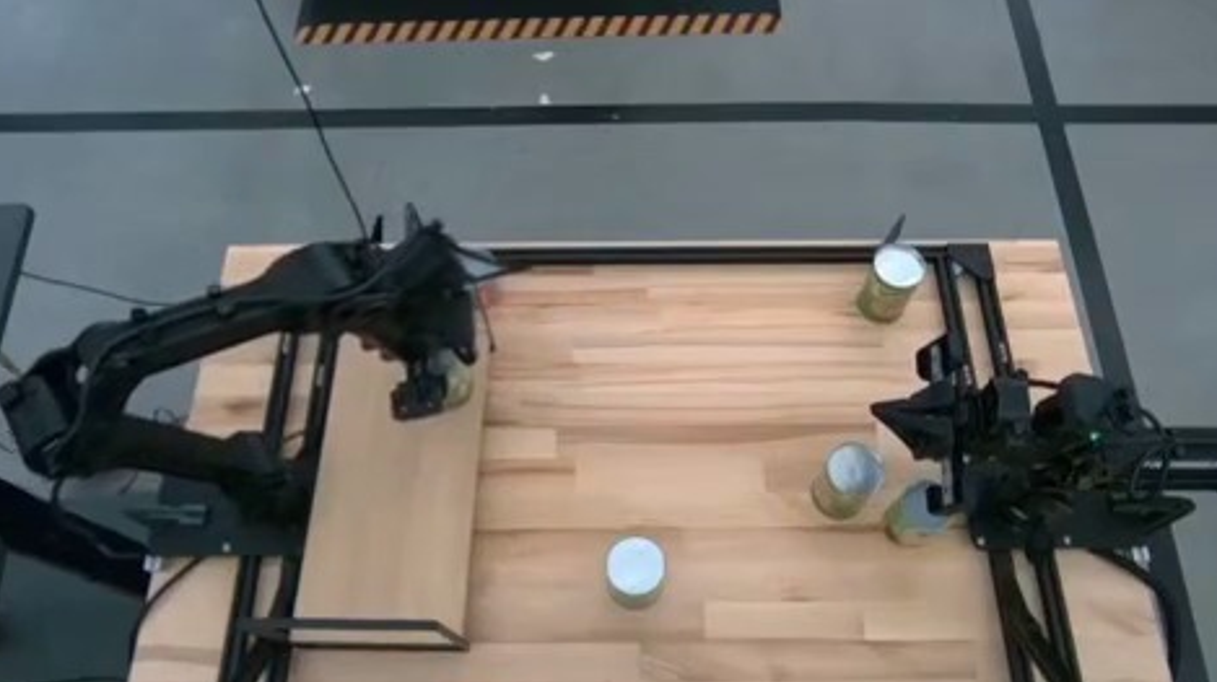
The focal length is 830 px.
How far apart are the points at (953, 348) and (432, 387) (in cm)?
54.4
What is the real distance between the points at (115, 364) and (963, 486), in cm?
73.9
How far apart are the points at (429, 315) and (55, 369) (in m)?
0.33
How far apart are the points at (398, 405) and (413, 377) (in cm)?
3.6
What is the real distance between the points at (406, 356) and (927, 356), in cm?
56.4
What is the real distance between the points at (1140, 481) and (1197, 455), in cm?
7.4
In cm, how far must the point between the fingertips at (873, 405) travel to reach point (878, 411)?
0.7
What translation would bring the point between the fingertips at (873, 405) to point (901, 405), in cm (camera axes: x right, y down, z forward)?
2.9, 0.0, 0.4
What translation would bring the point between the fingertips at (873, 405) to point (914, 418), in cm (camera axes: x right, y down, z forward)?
4.0, 1.3, -0.4
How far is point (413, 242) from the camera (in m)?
0.80
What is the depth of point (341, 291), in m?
0.74
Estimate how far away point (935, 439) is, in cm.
81.0
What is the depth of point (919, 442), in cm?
83.1
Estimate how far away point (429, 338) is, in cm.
87.8
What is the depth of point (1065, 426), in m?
0.79
